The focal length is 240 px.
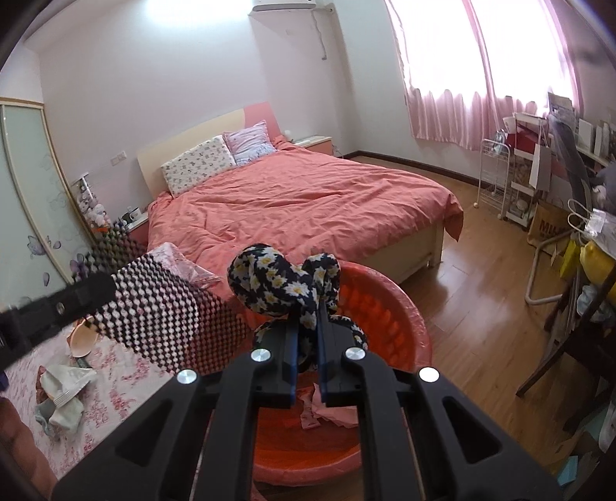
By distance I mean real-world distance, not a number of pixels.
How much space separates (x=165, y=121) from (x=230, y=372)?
2618 mm

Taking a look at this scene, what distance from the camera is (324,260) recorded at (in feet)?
0.425

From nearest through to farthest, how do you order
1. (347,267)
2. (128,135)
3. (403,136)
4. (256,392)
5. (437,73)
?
(256,392) → (347,267) → (437,73) → (128,135) → (403,136)

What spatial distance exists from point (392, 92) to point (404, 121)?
1.183 feet

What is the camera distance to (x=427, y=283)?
1.144 metres

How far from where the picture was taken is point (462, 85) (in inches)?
53.36

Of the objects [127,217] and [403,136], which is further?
[403,136]

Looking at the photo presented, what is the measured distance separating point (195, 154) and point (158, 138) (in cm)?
50.2

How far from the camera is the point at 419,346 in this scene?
0.196 m

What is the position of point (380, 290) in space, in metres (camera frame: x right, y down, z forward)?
(0.087, 0.048, 0.274)

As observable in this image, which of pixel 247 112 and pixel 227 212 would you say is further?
pixel 247 112

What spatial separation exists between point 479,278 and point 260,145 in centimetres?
216.6

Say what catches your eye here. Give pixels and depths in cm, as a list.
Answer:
- red basket (387, 309): 27.7 cm
- floral cloth (278, 278): 10.8 cm

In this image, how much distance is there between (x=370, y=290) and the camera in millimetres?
294

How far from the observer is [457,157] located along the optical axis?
6.185 ft

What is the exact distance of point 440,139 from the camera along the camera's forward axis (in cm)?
189.1

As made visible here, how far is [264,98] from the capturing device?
2234 mm

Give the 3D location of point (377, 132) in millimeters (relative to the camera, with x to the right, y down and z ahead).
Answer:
(861, -1471, 2632)
